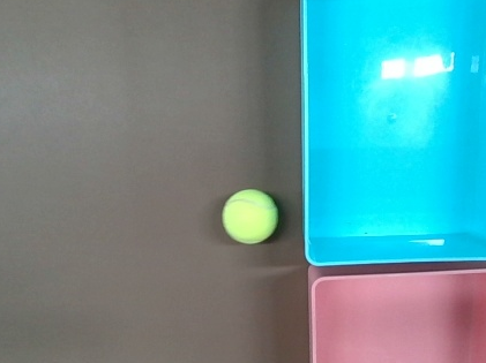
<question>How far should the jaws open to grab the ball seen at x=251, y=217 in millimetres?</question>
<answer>About 68 mm.</answer>
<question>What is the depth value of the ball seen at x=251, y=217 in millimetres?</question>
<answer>About 527 mm.</answer>
